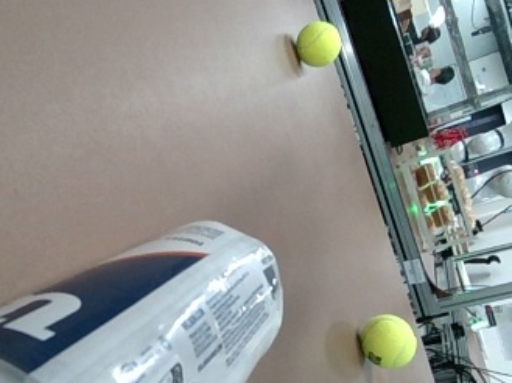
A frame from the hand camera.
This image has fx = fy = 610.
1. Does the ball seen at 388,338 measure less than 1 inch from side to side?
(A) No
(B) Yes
(A) No
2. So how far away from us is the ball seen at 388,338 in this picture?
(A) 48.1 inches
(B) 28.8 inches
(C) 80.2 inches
(B) 28.8 inches
